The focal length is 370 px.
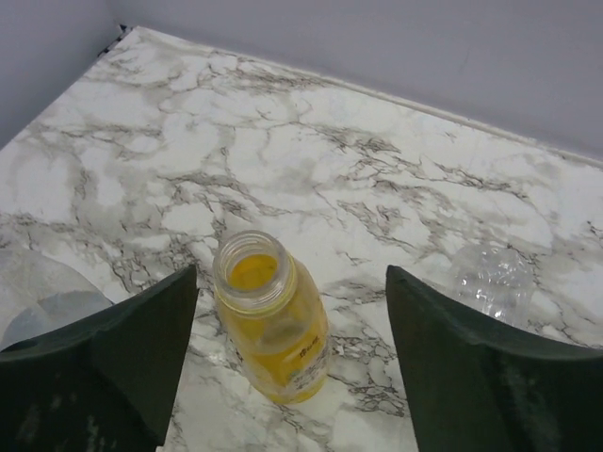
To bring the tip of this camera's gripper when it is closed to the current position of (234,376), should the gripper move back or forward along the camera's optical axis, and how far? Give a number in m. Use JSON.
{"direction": "forward", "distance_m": 0.165}

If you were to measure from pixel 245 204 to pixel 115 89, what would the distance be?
26.3 cm

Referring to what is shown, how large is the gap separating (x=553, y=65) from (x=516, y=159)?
0.10 m

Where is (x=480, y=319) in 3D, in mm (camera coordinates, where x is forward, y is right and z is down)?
(89, 43, 22)

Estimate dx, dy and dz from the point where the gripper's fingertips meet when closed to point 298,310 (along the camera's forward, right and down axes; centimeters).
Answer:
(0.2, 0.3, 1.4)

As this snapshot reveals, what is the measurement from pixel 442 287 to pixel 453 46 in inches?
10.11

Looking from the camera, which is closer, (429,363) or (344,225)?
(429,363)

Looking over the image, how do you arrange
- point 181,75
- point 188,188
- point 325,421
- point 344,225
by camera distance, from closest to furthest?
point 325,421 → point 344,225 → point 188,188 → point 181,75

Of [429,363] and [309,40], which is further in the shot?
[309,40]

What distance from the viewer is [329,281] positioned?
35.3cm

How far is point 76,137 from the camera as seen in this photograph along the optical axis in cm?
44.8

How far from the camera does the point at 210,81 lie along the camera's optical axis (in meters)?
0.49

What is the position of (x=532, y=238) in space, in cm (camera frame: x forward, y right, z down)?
(36.9, 23.1, 1.0)

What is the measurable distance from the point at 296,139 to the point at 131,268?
0.753ft

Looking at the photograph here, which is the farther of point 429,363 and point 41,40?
point 41,40

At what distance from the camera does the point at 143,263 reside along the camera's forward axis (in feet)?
1.20

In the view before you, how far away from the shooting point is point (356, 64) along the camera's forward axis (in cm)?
46.5

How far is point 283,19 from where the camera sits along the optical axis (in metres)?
0.45

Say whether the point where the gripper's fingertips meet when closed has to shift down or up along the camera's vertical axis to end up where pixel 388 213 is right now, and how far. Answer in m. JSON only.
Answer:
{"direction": "up", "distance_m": 0.036}

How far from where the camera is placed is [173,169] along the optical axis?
0.42m

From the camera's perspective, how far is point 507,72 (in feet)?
1.28

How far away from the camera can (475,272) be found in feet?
1.16

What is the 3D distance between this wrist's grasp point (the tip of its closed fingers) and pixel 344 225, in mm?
238

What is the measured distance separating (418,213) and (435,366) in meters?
0.32

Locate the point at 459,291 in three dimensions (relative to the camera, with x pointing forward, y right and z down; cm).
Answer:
(34.5, 14.5, 5.9)

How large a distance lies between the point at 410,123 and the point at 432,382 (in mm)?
408

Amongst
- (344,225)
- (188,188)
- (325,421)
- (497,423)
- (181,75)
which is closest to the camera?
(497,423)
